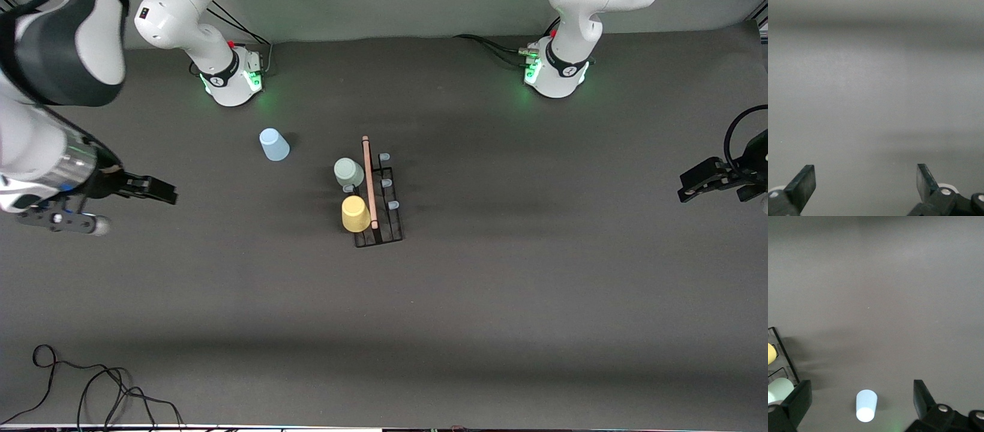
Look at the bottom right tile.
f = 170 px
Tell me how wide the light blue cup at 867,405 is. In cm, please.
7.0
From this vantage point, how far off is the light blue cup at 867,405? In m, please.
0.564
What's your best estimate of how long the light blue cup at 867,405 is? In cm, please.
10.7
